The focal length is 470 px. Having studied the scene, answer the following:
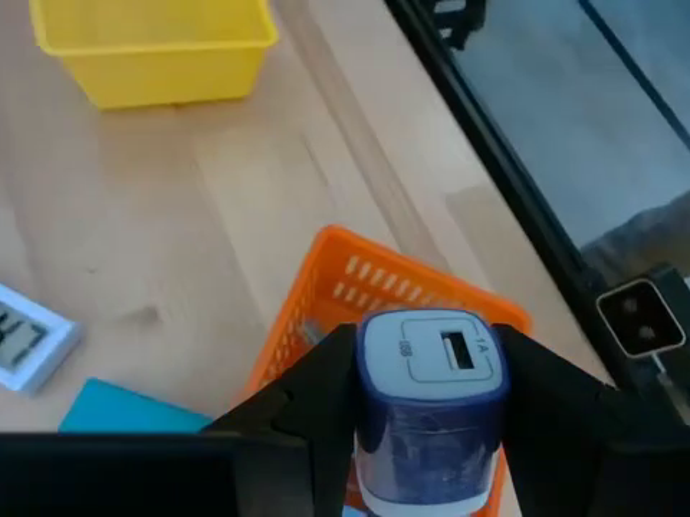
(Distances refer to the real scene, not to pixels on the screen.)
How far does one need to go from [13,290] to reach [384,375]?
23.0cm

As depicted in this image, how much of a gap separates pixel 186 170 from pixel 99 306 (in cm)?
9.3

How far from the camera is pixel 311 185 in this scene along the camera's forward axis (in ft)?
0.98

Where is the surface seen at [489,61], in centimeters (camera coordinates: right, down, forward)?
(49.2, -67.1, 154.7)

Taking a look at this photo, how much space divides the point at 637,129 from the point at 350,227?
169.8cm

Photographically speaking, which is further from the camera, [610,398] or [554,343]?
[554,343]

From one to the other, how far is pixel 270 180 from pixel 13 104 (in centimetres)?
15.1

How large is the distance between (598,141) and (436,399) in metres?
1.70

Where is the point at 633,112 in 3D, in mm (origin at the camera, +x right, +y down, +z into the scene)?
(1042, -528, 1603)

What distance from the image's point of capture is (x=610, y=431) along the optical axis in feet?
0.19

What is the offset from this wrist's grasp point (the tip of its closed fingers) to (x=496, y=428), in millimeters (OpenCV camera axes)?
(10, 11, -25)

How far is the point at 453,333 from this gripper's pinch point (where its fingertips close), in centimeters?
1.9

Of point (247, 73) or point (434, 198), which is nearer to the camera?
point (247, 73)

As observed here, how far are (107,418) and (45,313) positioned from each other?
59mm

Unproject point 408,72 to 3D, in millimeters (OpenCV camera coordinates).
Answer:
(51, -145, 361)

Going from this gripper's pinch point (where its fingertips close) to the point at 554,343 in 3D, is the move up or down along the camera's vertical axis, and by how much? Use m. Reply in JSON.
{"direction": "down", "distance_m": 0.035}

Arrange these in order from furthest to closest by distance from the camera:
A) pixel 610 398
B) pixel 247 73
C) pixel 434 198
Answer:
pixel 434 198
pixel 247 73
pixel 610 398

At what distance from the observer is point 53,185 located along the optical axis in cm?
26.5

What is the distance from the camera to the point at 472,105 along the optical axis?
14.10 inches

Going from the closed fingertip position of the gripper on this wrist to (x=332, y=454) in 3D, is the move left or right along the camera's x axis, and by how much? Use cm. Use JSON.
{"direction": "left", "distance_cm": 2.0}

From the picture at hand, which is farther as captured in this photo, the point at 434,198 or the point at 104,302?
the point at 434,198

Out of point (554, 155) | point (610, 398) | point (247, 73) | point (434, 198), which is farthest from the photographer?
point (554, 155)

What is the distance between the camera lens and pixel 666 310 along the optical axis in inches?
9.90

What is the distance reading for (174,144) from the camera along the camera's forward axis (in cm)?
29.1

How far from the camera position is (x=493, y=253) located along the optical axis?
0.31 meters

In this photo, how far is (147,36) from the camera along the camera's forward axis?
319 mm

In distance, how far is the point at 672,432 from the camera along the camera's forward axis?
0.06 m
